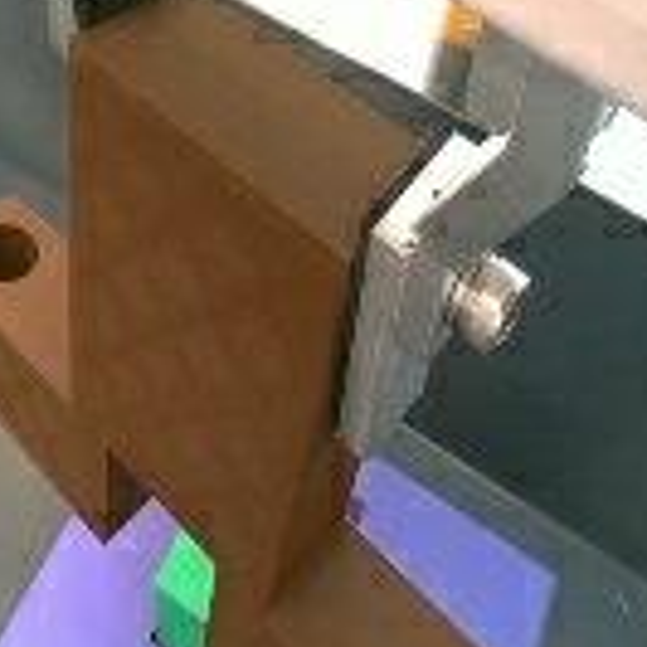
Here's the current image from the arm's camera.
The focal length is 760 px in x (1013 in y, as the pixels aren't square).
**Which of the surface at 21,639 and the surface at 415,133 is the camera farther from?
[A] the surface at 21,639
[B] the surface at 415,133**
[B]

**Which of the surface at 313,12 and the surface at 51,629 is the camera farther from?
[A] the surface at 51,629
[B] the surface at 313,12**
[B]

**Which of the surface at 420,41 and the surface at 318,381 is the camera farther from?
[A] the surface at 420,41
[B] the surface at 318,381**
[A]

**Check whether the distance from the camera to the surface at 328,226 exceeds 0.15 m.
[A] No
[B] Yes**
[A]

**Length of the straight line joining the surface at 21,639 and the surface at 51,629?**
0.015 m

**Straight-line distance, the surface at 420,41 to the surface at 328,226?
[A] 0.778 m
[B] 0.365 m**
[B]

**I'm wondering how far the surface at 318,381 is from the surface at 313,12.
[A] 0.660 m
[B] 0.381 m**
[B]

